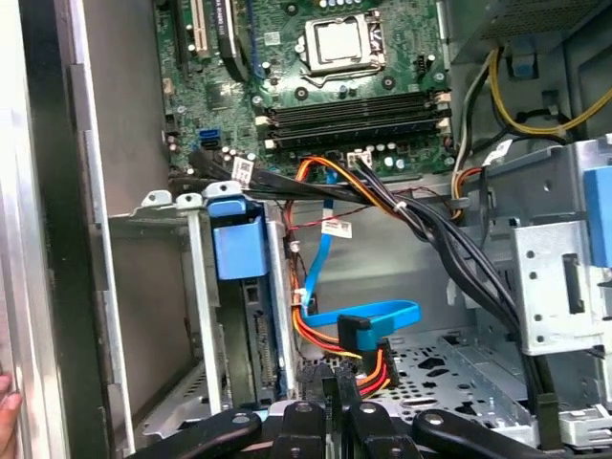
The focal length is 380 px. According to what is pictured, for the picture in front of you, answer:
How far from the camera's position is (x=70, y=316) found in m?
0.172

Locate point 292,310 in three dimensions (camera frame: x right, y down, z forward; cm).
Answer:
(-0.8, 5.0, 25.4)

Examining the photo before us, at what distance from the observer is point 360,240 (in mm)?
342

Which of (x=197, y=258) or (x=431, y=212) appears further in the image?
(x=431, y=212)

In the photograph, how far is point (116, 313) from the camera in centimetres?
17.8

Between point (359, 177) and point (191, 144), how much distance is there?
148 mm

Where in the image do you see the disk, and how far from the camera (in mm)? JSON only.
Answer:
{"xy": [236, 251], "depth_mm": 187}

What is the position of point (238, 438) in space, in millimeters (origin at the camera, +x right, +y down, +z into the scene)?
(-17, 53, 98)

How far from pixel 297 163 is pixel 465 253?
154 millimetres

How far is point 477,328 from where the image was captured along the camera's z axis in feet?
1.096

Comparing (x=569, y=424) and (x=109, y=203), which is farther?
(x=109, y=203)

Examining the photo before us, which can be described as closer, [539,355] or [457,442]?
[457,442]

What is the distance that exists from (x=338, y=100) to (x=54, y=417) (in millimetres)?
391

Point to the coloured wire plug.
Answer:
(371,368)

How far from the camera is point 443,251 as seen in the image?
0.768ft

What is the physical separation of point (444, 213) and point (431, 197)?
0.019 meters

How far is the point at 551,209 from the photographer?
201 millimetres

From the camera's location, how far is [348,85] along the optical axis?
0.323 m

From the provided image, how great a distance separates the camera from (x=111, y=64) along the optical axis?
0.246 meters
